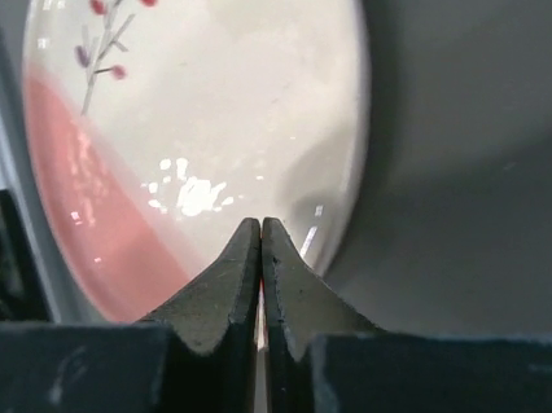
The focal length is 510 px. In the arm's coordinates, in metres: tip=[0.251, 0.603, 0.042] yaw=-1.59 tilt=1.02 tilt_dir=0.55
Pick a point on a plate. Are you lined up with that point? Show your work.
Plate: at (195, 58)
Spot straight below the gripper: (294, 220)
Error right in the image ≈ -0.046 m
Error up in the image ≈ 0.054 m
Image right, in the arm's axes = (cos(yaw), sin(yaw)) = (cos(-1.59), sin(-1.59)) = (-0.019, -1.000)
Image up, in the arm's axes = (-sin(yaw), cos(yaw)) = (1.000, -0.019)
Move = error right · image right + error up · image up = -0.046 · (-0.019, -1.000) + 0.054 · (1.000, -0.019) = (0.055, 0.045) m
Target = tip + move = (0.251, 0.603) + (0.055, 0.045) = (0.306, 0.648) m
Distance to move = √(0.055² + 0.045²) = 0.071 m
Lined up (within 0.02 m)? 0.071 ≥ 0.02, so no
